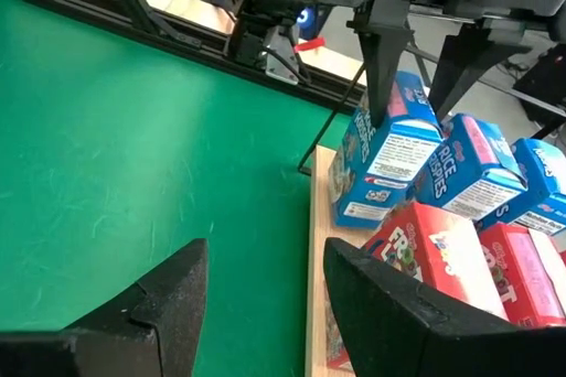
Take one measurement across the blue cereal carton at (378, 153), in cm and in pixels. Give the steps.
Actual size ≈ 13.2 cm
Edges: (334, 220), (422, 89)
Size in the image = sqrt((422 - 334)^2 + (220 - 89)^2) = 158 px
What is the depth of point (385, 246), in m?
0.237
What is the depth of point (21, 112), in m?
0.371
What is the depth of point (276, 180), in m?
0.425
